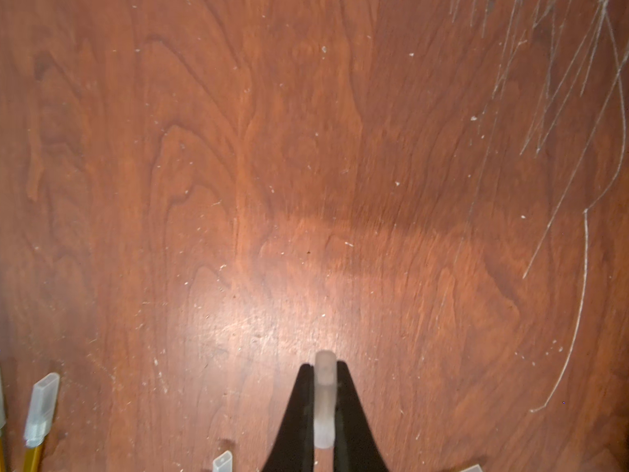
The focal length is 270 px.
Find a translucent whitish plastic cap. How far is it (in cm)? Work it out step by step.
Location: (45, 388)
Edge pixels: (33, 447), (49, 373)
Size in pixels = sqrt((49 - 33)^2 + (447 - 373)^2) = 76 px
Physical size ≈ 5.1 cm
Depth = focal length * physical size / size in pixels = 270 * 5.1 / 76 = 18.1 cm
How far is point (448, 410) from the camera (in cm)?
16.9
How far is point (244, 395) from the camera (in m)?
0.17
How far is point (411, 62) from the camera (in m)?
0.14
